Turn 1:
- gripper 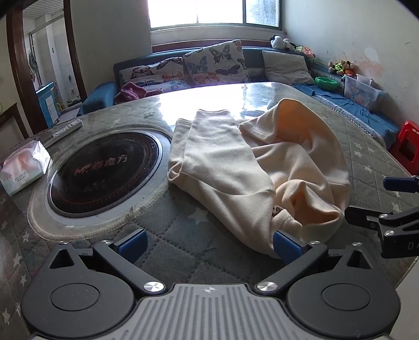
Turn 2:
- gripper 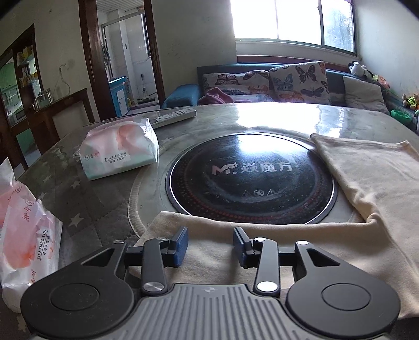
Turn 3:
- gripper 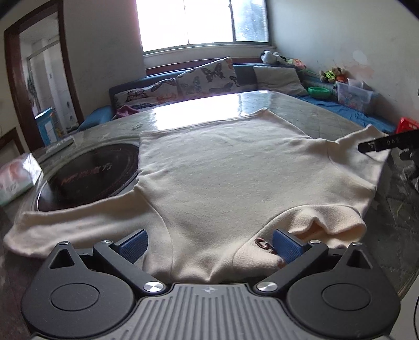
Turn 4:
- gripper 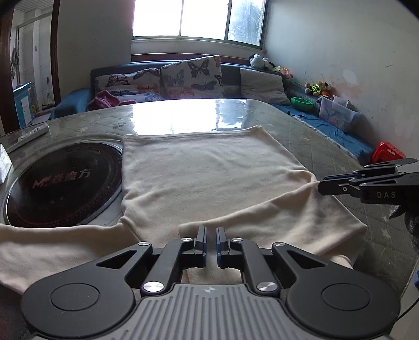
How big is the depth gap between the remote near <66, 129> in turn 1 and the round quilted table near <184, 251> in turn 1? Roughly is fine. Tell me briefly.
Just about 23 centimetres.

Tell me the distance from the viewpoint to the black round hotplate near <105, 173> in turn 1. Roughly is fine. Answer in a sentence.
It's roughly 30 centimetres from the lens.

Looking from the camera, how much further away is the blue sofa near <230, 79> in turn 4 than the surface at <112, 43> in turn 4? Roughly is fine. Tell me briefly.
About 59 centimetres.

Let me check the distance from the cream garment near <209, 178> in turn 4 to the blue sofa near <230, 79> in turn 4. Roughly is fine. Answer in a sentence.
That's roughly 201 centimetres.

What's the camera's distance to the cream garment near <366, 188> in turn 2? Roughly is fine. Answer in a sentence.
It's 19 centimetres away.

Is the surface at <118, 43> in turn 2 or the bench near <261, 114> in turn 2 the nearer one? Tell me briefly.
Going with the bench near <261, 114> in turn 2.

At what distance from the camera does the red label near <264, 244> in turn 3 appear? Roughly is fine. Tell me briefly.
Depth: 14 centimetres.

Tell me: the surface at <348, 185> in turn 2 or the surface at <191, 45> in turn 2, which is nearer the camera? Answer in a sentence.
That's the surface at <348, 185> in turn 2.

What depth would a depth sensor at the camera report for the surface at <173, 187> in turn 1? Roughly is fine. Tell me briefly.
Somewhere near 26 centimetres.

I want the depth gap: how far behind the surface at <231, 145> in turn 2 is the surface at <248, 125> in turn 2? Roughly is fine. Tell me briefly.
Roughly 6 centimetres farther from the camera.

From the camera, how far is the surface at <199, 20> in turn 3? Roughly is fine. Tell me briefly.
204 centimetres.

